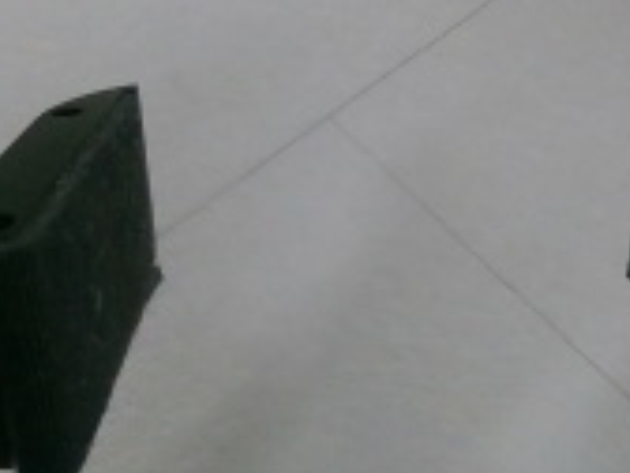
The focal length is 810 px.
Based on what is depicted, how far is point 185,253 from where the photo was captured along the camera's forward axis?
161 mm

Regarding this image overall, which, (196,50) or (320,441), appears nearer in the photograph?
(320,441)

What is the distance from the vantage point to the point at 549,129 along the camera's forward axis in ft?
0.581

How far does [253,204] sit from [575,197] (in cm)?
6.8

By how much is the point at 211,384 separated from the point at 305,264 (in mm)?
30

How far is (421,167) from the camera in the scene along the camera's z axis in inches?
6.76

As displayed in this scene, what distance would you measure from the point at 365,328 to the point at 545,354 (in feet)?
0.113

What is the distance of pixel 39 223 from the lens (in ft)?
0.256

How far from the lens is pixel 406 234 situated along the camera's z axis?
0.164 m

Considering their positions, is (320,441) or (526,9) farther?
(526,9)

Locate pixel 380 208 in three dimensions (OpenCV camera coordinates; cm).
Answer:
(1.4, -0.6, 16.7)

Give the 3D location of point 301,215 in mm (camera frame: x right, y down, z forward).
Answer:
(-2, -4, 166)

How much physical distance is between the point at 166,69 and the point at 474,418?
0.100 meters

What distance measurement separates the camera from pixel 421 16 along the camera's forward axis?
0.629ft

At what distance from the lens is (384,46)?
18.7cm

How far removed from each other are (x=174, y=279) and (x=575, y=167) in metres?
0.088

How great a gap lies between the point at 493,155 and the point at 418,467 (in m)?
0.069

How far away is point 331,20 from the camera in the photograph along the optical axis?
0.190m

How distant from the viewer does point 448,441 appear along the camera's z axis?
14.5cm

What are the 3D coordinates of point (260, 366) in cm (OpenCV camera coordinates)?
(-1.0, 2.4, 15.1)
